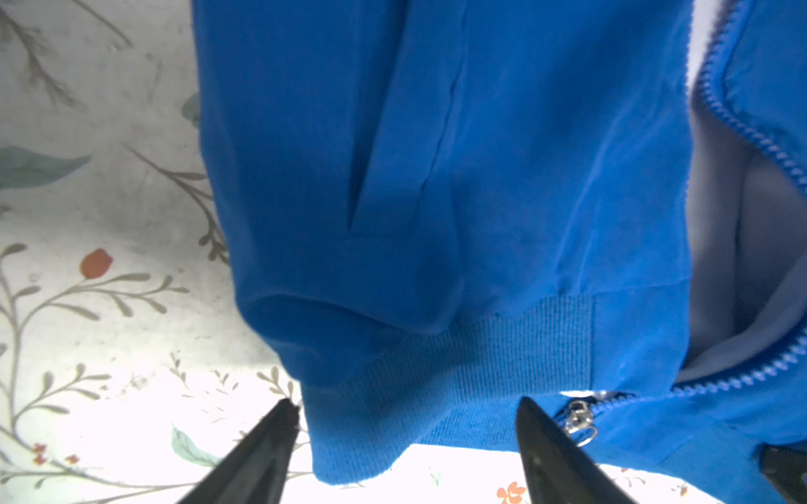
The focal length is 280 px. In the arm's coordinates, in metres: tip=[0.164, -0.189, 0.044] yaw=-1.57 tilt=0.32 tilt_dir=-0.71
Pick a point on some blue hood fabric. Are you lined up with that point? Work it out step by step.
Blue hood fabric: at (447, 153)
Going straight down, the gripper lands at: (388, 355)
Gap right in the picture ≈ 0.015 m
Gap up in the picture ≈ 0.078 m
Picture right, in the arm's axes = (cos(yaw), sin(yaw)) = (cos(-1.57), sin(-1.57)) = (0.001, -1.000)
Picture up, in the arm's axes = (-sin(yaw), cos(yaw)) = (1.000, 0.001)
Move = gap right · picture right + gap up · picture up = 0.015 · (0.001, -1.000) + 0.078 · (1.000, 0.001) = (0.078, -0.015) m
Target = tip + move = (0.164, -0.189) + (0.078, -0.015) = (0.242, -0.204) m
Distance to move = √(0.078² + (-0.015)²) = 0.079 m
Lined up (within 0.02 m)? 0.079 ≥ 0.02, so no
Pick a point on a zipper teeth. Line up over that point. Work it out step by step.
Zipper teeth: at (713, 69)
Going straight down, the gripper lands at: (388, 355)
Gap right in the picture ≈ 0.133 m
Gap up in the picture ≈ 0.112 m
Picture right, in the arm's axes = (cos(yaw), sin(yaw)) = (cos(-1.57), sin(-1.57)) = (0.001, -1.000)
Picture up, in the arm's axes = (-sin(yaw), cos(yaw)) = (1.000, 0.001)
Move = gap right · picture right + gap up · picture up = 0.133 · (0.001, -1.000) + 0.112 · (1.000, 0.001) = (0.112, -0.133) m
Target = tip + move = (0.164, -0.189) + (0.112, -0.133) = (0.276, -0.322) m
Distance to move = √(0.112² + (-0.133)²) = 0.174 m
Lined up before the move (within 0.02 m)? 0.174 ≥ 0.02, so no
